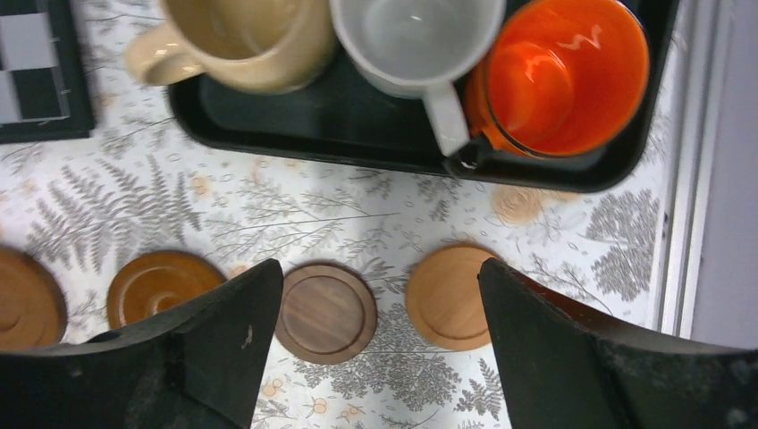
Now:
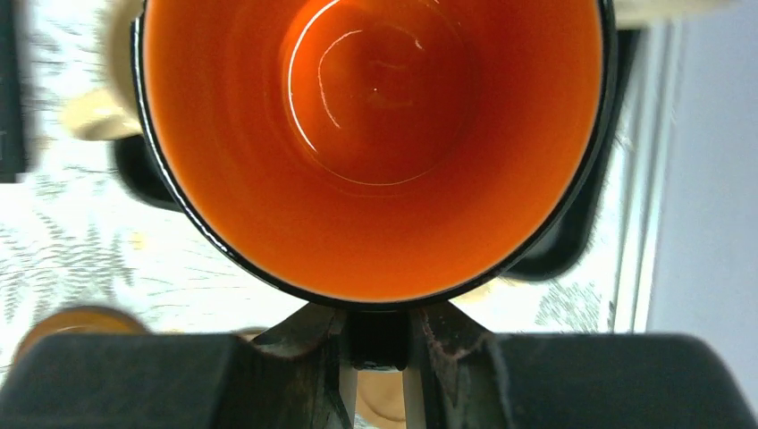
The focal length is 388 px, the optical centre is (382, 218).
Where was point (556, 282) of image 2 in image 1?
[609, 195]
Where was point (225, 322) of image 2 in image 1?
[285, 257]
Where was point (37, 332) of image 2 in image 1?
[122, 276]
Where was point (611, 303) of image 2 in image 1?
[666, 215]
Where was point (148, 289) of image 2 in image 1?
[214, 230]
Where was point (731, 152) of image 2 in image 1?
out of view
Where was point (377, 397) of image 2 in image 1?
[436, 318]
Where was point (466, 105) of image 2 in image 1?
out of view
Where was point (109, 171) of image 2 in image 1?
[166, 120]
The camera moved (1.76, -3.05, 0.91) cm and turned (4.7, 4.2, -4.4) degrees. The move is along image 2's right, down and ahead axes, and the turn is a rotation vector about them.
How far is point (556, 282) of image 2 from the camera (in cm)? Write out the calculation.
Match in image 1: (609, 195)
Lens distortion: small
Corrected for the turn = (609, 195) rotated by (-4.7, -4.2, 4.4) degrees = (572, 243)
Parallax in y = 243 − 282 = -39 px
Pixels from centre = 243 − 218 = 25 px
Depth = (focal length × move down − pixels from centre × move ahead) / parallax = (388 × (-3.05) − 25 × 0.91) / (-39) = (-1183.4 − 22.75) / (-39) = -1206.15 / (-39) = 30.9 cm
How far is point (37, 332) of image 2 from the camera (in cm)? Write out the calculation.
Match in image 1: (122, 276)
Lens distortion: small
Corrected for the turn = (122, 276) rotated by (-4.7, -4.2, 4.4) degrees = (69, 290)
Parallax in y = 290 − 332 = -42 px
Pixels from centre = 290 − 218 = 72 px
Depth = (focal length × move down − pixels from centre × move ahead) / parallax = (388 × (-3.05) − 72 × 0.91) / (-42) = (-1183.4 − 65.52) / (-42) = -1248.92 / (-42) = 29.7 cm
